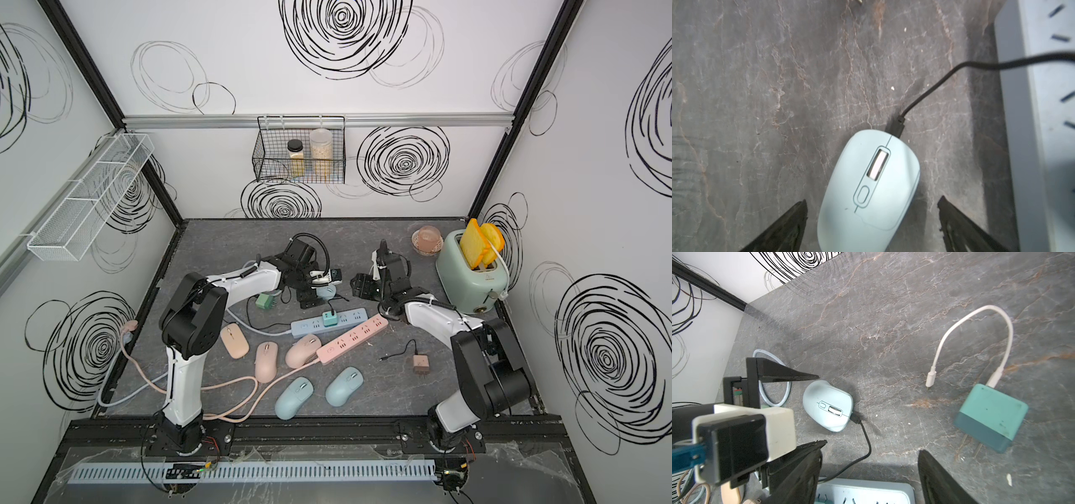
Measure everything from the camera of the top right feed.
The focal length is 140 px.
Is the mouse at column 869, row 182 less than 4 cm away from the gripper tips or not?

Yes.

